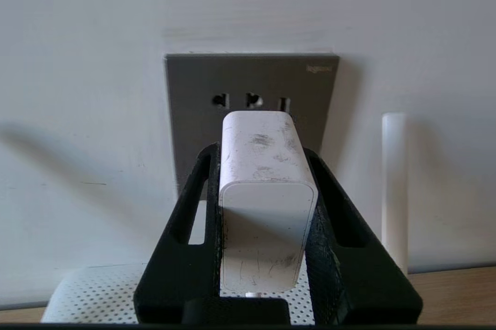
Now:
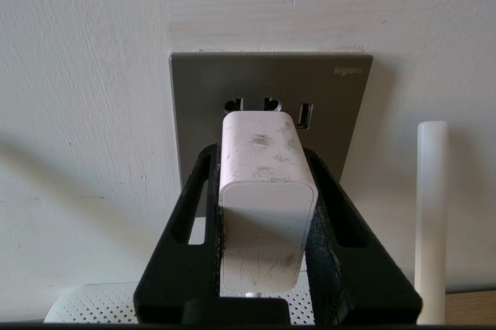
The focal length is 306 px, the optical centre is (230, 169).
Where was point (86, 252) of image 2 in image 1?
[88, 236]
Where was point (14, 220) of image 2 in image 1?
[23, 206]
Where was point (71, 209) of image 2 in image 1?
[75, 195]
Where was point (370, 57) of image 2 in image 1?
[337, 58]
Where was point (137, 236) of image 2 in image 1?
[135, 219]
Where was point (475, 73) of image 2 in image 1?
[429, 72]
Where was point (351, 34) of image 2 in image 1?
[321, 37]
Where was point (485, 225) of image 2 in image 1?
[447, 207]
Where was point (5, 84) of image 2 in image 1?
[19, 82]
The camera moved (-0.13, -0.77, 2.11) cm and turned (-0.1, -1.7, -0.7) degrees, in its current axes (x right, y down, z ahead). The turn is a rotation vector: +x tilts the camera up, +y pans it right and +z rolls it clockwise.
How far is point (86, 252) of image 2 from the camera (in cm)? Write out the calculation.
Match in image 1: (88, 236)
Lens distortion: small
Without the rotation = (88, 236) rotated by (0.1, 1.7, 0.7) degrees = (98, 233)
Disparity in y = 233 - 252 = -19 px
Pixels from centre = 233 - 169 = 64 px
Depth = (focal length × move down - pixels from centre × move ahead) / disparity = (306 × (-0.77) - 64 × 2.11) / (-19) = (-235.62 - 135.04) / (-19) = -370.66 / (-19) = 19.5 cm
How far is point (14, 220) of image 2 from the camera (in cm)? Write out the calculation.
Match in image 1: (23, 206)
Lens distortion: small
Without the rotation = (23, 206) rotated by (0.1, 1.7, 0.7) degrees = (36, 202)
Disparity in x = 36 - 14 = 22 px
Pixels from centre = 36 - 230 = -194 px
Depth = (focal length × move right - pixels from centre × move ahead) / disparity = (306 × (-0.13) - (-194) × 2.11) / 22 = (-39.78 - (-409.34)) / 22 = 369.56 / 22 = 16.8 cm
